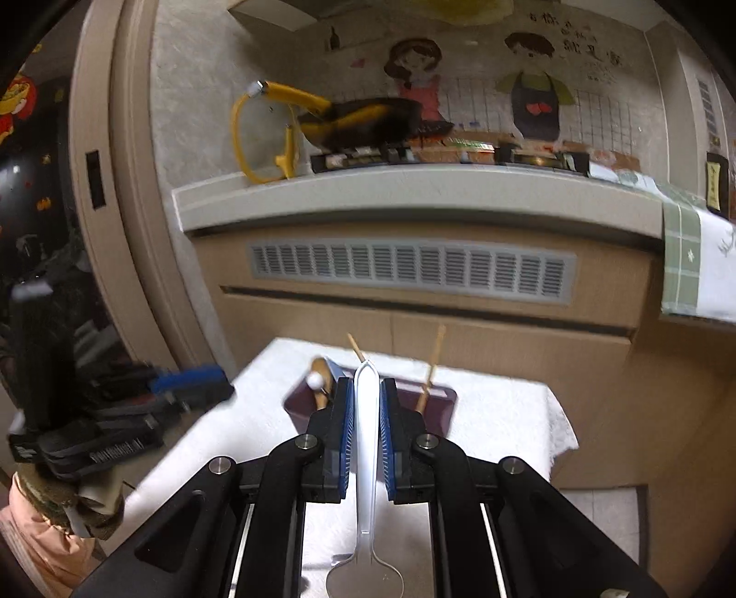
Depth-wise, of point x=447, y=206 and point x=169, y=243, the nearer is point x=447, y=206.
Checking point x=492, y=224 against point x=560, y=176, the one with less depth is point x=560, y=176.
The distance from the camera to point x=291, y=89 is 36.7 cm.
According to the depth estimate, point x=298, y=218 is 46.3 cm from the camera.
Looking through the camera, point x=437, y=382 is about 46.1 cm away.
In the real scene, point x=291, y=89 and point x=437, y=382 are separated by 57.4 cm, point to point.
